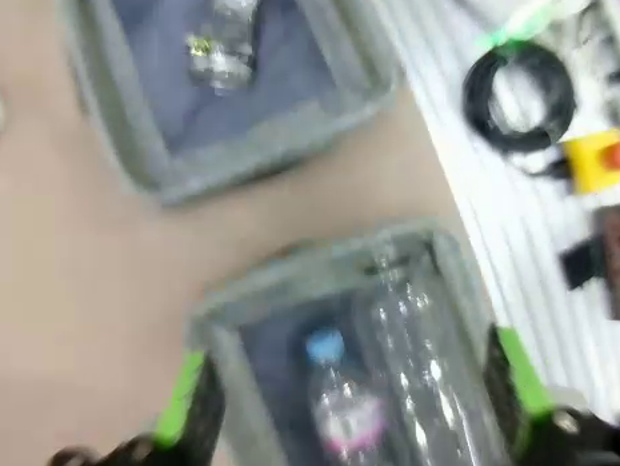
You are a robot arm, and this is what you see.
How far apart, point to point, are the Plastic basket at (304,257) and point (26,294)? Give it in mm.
About 287 mm apart.
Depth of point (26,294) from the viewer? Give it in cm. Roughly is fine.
41 cm.
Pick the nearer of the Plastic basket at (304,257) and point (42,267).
The Plastic basket at (304,257), by the look of it.
